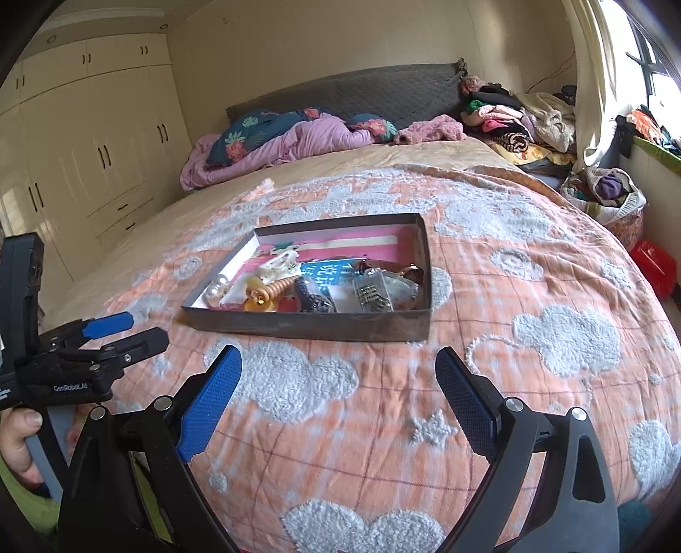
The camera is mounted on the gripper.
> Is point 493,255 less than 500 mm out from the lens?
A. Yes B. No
A
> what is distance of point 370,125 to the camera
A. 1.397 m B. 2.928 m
A
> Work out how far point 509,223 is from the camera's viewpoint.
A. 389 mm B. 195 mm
A
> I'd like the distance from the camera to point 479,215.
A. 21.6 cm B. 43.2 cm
B
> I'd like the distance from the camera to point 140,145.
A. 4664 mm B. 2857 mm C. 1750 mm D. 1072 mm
C
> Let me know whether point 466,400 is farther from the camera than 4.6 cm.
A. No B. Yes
B
